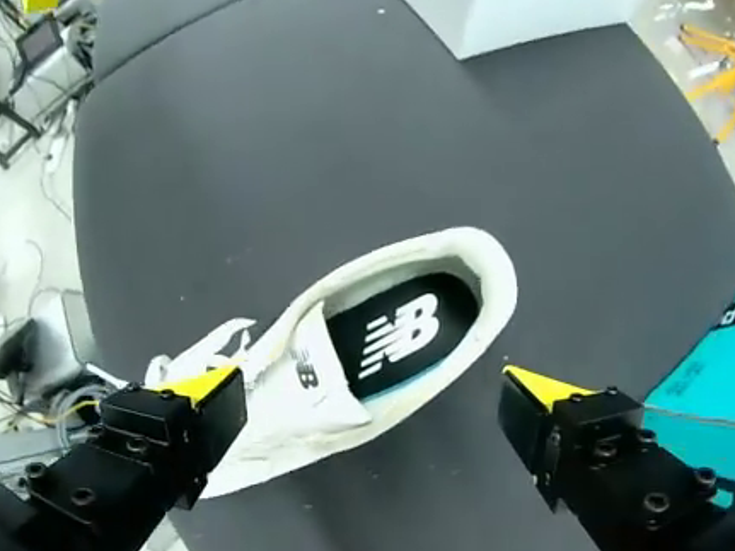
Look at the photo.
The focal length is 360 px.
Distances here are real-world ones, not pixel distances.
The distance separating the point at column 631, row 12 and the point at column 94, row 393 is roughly 140.6 cm.
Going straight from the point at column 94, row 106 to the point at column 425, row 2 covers 39.3 cm.
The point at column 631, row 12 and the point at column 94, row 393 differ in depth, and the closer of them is the point at column 631, row 12.
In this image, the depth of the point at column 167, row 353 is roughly 25.7 cm.
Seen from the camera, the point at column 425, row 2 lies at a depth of 27.2 cm.
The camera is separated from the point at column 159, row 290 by 26.5 cm.
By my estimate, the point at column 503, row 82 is 28.2 cm from the camera.
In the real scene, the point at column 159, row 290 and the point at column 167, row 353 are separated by 5.3 cm, point to point.
